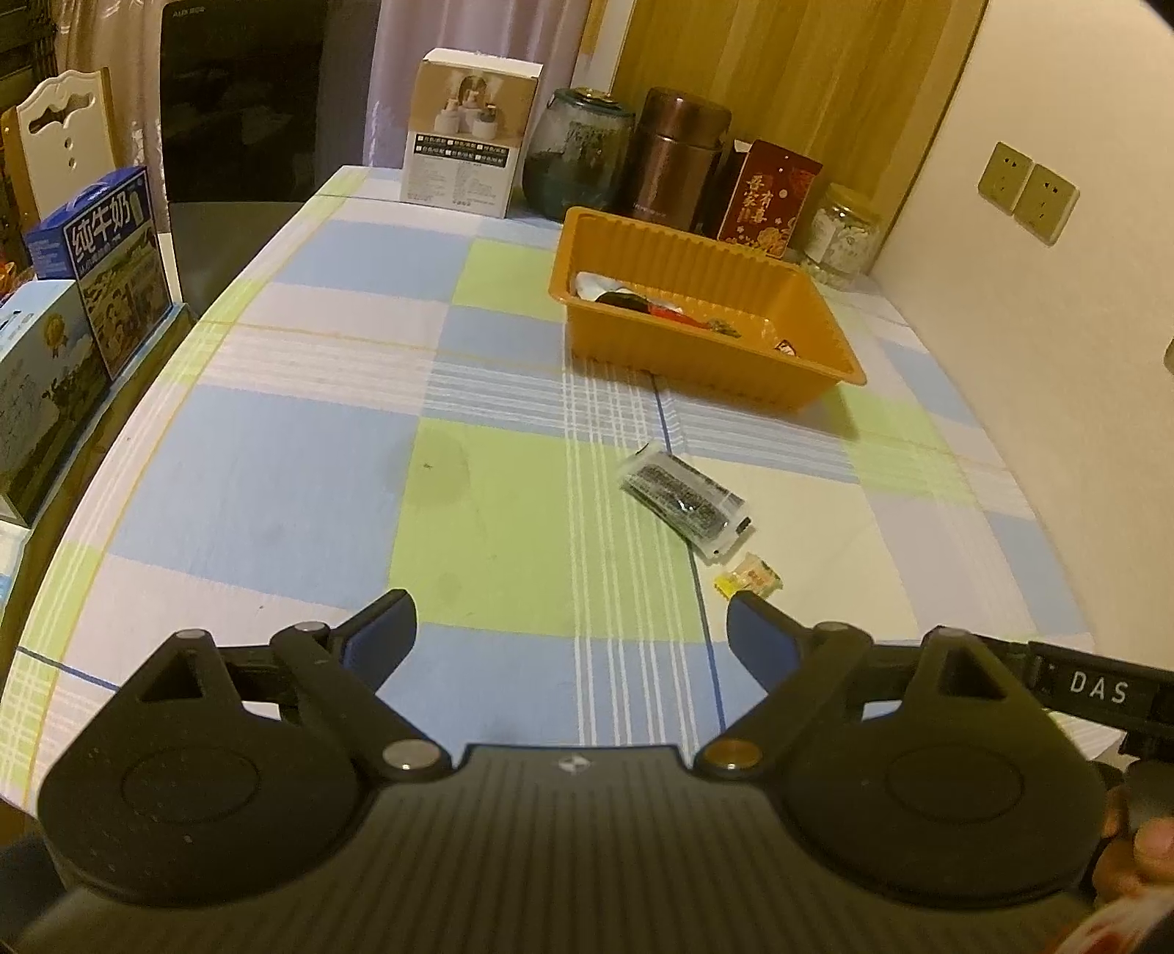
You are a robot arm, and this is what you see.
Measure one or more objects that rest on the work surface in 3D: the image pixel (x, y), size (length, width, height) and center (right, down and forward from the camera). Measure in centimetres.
1. clear plastic snack packet: [712, 518], [8.5, 3.9, 2.0], [6.0, 1.6, 34.5] cm

